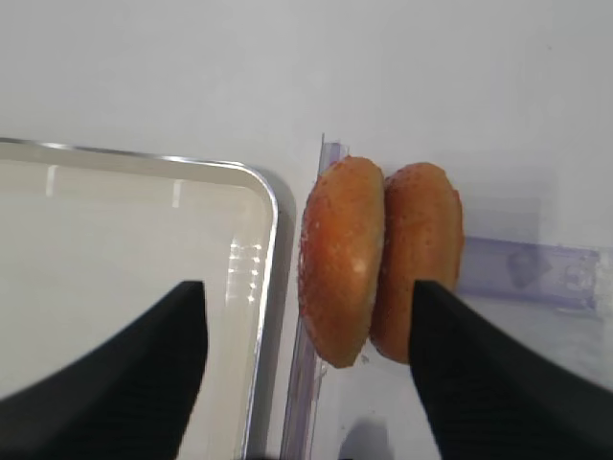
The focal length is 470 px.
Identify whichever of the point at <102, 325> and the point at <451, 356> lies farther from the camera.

My answer is the point at <102, 325>.

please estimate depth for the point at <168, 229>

About 29.2 cm.

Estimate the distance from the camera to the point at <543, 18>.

Somewhere near 28.1 cm.

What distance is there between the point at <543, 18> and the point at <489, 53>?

They're about 3.7 cm apart.

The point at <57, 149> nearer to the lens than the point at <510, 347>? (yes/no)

no

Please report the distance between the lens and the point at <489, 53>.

Maybe 28.2 cm.

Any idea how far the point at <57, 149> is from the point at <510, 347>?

Roughly 27.7 cm.

